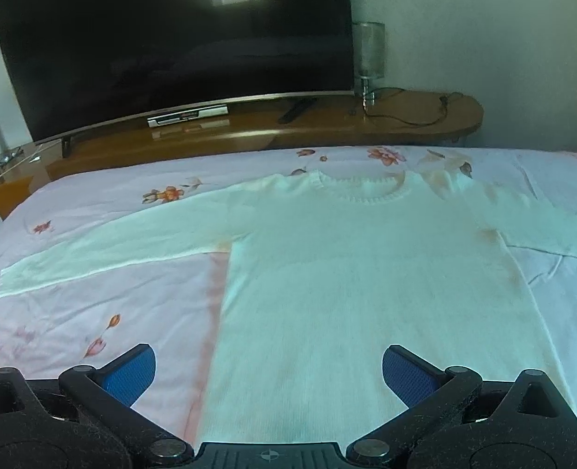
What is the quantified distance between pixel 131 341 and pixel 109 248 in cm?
18.5

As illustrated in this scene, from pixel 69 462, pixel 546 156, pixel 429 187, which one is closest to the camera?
pixel 69 462

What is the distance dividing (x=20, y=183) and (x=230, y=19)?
94.4cm

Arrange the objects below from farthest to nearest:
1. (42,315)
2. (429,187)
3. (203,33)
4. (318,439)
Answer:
(203,33)
(429,187)
(42,315)
(318,439)

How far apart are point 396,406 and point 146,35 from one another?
3.671ft

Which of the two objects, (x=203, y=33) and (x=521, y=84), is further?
(x=521, y=84)

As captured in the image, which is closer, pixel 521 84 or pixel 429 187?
pixel 429 187

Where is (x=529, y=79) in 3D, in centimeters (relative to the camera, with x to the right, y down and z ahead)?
(104.4, -69.4, 112.1)

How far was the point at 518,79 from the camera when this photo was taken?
1.132 metres

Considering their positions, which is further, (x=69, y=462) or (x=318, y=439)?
(x=318, y=439)

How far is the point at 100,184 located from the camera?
2.048ft

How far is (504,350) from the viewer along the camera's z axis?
0.968 ft

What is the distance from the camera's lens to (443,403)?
7.5 centimetres

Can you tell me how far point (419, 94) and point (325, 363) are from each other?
3.849ft

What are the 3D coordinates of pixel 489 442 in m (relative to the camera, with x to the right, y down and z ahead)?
(0.043, 0.041, 0.053)

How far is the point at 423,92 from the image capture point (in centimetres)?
119.2

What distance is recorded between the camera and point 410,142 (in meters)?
0.925

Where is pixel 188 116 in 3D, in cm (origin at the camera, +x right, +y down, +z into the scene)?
(-32.6, -39.8, 107.8)

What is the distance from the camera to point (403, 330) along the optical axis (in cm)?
33.0

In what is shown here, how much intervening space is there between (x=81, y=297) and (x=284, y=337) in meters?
0.273

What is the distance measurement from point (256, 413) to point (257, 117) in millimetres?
940

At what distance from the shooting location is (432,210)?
0.483 m

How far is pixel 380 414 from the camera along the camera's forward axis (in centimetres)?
26.3
